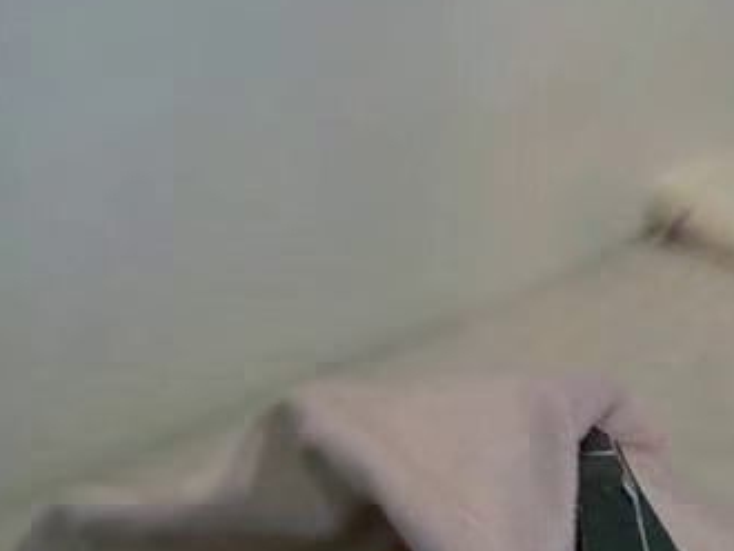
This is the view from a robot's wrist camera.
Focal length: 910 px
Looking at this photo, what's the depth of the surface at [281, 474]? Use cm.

10.1

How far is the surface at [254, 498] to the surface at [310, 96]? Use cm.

83.3

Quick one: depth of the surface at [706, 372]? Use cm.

93.1

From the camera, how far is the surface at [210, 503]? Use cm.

11.0

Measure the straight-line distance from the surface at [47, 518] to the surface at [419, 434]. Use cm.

8.4

